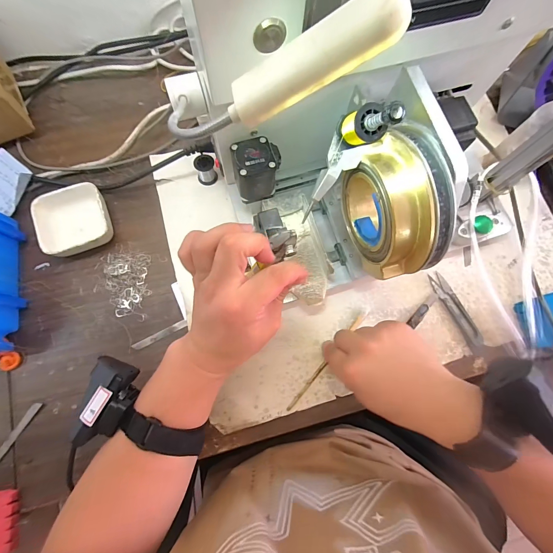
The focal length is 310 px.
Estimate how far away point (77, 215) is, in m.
0.381
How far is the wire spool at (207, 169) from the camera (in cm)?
41.5
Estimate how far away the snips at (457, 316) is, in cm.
39.8
